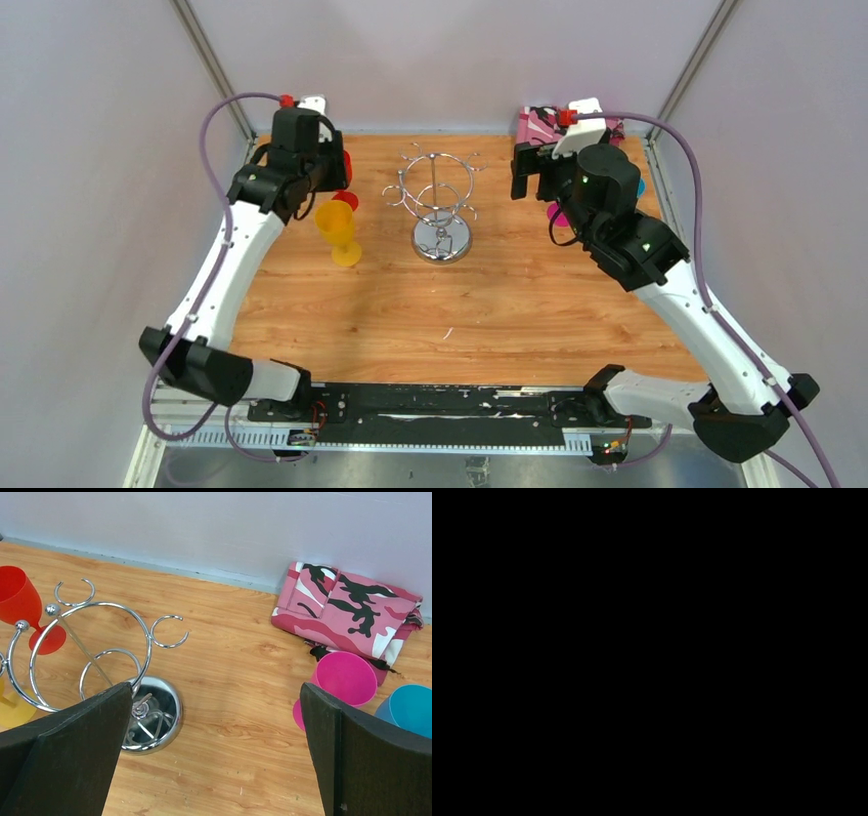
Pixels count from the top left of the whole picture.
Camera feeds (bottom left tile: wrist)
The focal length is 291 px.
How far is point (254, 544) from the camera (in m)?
0.628
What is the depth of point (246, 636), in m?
0.627
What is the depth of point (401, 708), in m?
0.425
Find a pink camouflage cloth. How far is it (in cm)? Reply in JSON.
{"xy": [348, 610], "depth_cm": 57.0}
